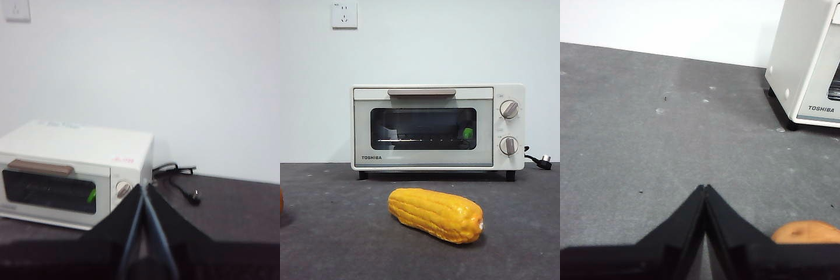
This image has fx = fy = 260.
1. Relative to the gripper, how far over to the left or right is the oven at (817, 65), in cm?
Right: 15.5 centimeters
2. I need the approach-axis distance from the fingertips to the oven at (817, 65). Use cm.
27.7 centimeters
